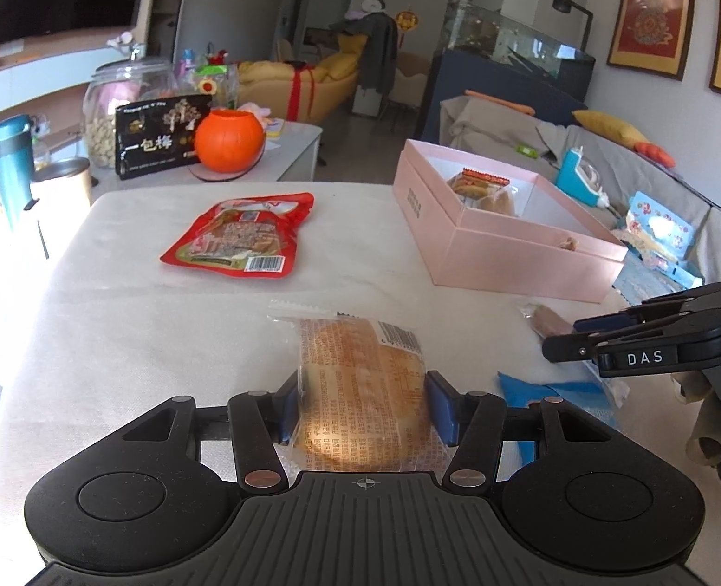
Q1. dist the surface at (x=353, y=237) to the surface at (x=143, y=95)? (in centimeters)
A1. 68.9

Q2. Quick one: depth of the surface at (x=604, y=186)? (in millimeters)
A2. 1211

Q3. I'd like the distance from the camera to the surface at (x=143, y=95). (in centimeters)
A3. 57.8

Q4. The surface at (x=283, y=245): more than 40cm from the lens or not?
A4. No.

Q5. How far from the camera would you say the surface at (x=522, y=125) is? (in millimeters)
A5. 1583

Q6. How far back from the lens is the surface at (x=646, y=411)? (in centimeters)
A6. 18.7

